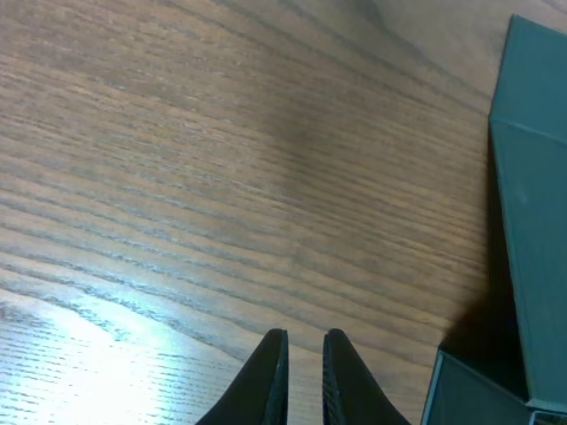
Checking: how far is the table at (99, 177) from my camera right now? Answer in a sentence.

I'd say 225 mm.

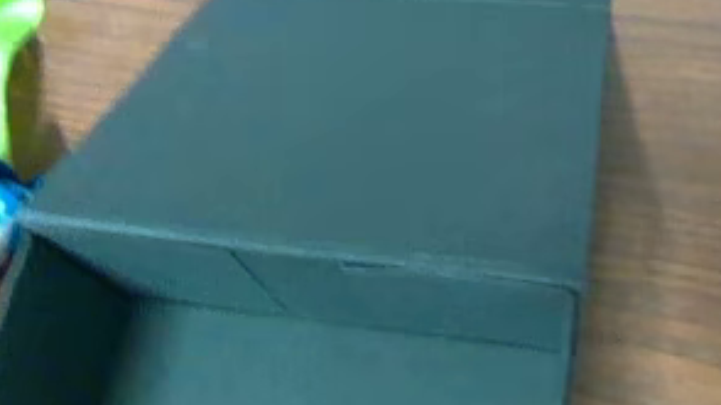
Checking: how far is the spot at pixel (511, 239) from my camera right now? Answer in a sentence.

I'd say 264 mm.

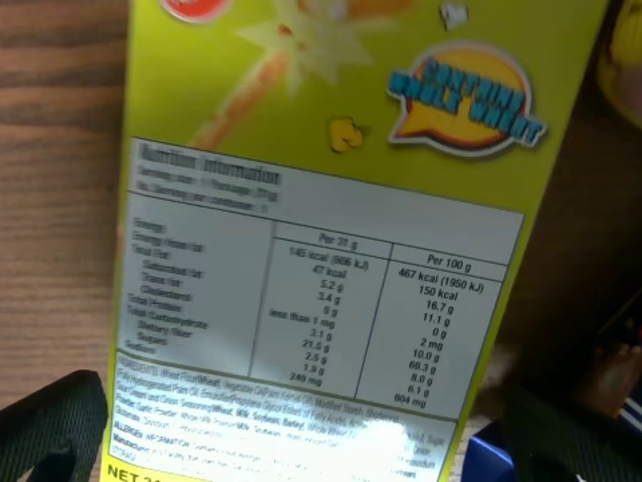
Checking: how far is the yellow-green snack box at (325, 268) from my camera right now? Answer in a sentence.

I'd say 83 mm.

